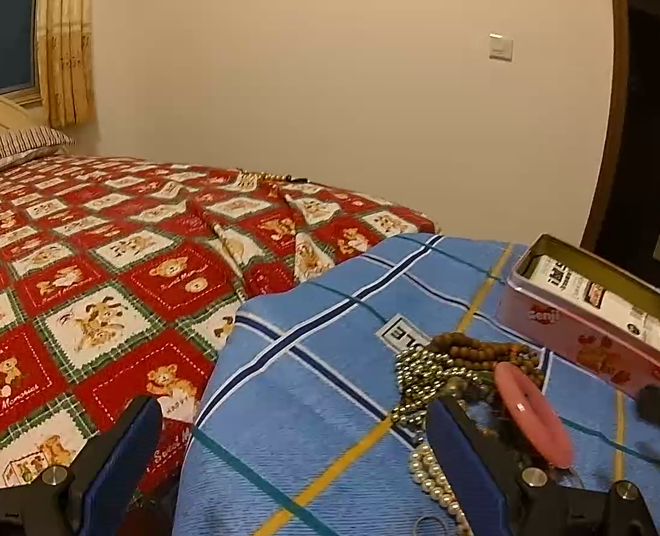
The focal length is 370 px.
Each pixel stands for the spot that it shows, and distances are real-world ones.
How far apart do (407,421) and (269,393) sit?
79mm

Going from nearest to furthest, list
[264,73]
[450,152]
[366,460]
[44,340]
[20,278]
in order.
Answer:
[366,460]
[44,340]
[20,278]
[450,152]
[264,73]

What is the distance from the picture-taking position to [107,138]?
5.961 feet

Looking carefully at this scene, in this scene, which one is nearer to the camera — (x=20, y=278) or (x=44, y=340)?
(x=44, y=340)

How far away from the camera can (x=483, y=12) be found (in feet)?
3.36

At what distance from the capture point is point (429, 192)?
1426 mm

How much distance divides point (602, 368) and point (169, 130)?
2.26 m

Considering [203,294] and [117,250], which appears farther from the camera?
[117,250]

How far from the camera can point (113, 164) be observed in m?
0.90

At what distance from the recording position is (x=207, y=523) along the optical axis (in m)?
0.12

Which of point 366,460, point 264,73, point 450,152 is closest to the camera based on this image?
point 366,460

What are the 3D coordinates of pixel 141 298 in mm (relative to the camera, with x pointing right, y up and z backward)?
(-157, -24, -279)

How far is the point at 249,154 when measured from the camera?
1.76 meters

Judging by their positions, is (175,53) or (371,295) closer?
(371,295)

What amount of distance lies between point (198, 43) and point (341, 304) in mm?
1942

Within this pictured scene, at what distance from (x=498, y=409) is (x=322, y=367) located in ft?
0.38

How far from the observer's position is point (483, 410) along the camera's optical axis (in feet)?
0.67

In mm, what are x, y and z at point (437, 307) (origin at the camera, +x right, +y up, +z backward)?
(91, -32, -302)

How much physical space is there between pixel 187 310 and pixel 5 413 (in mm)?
166

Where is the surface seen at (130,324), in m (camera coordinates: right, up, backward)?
(-0.153, -0.042, -0.252)

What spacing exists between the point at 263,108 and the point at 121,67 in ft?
3.29

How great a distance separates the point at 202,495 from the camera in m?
0.14

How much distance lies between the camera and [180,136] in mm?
1918
